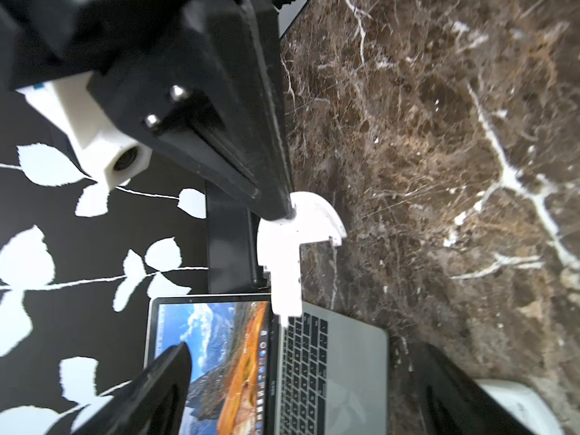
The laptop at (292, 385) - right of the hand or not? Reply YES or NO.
NO.

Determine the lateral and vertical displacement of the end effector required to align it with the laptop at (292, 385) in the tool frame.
Left 1.2 centimetres, down 32.9 centimetres.

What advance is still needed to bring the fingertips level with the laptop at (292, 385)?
Approx. 18.3 centimetres.

